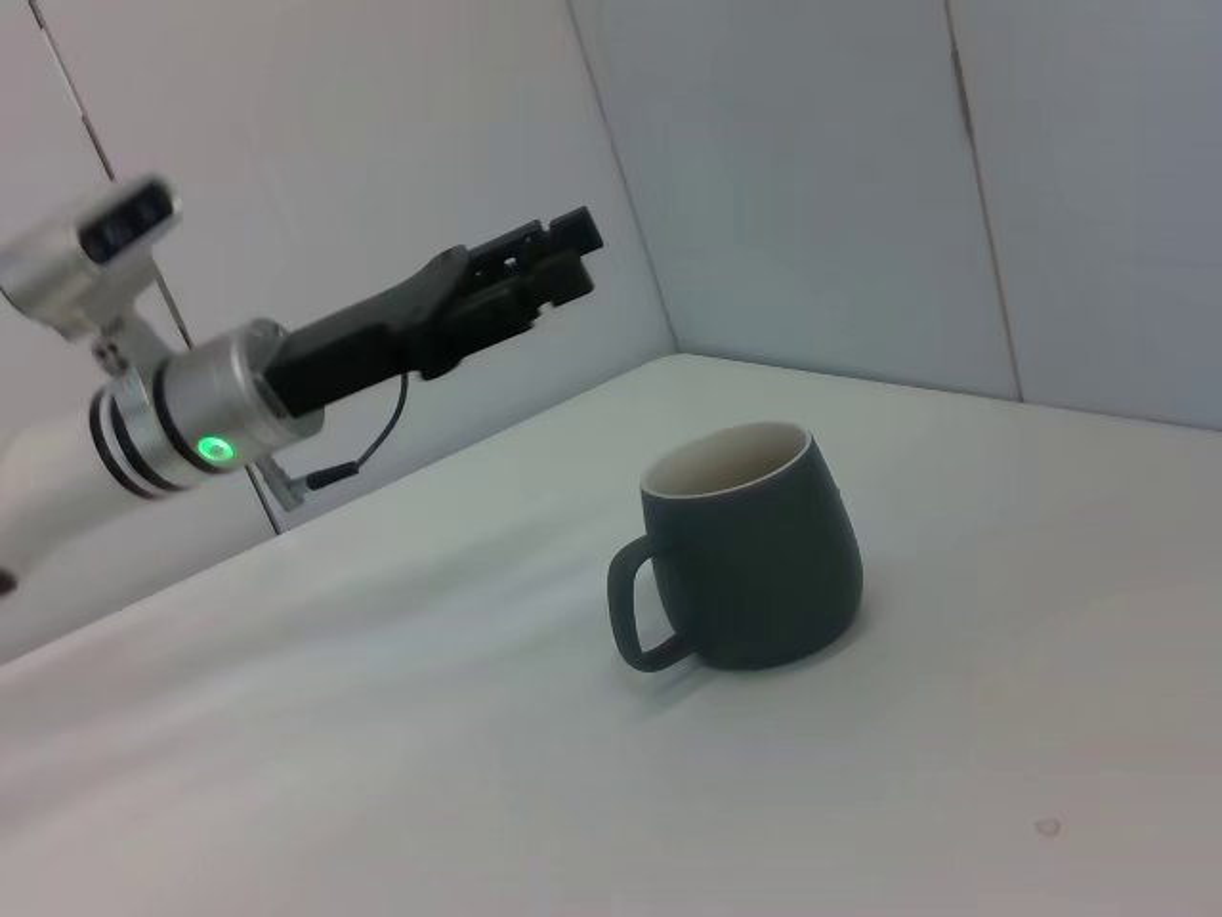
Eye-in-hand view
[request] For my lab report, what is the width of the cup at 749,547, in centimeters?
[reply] about 10.9 cm
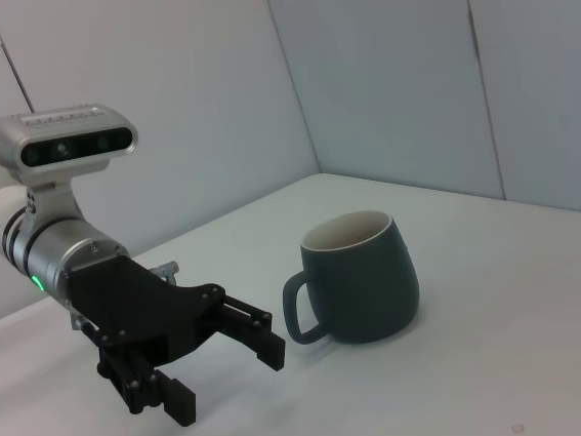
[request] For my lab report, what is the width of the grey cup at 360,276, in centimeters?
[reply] about 10.4 cm
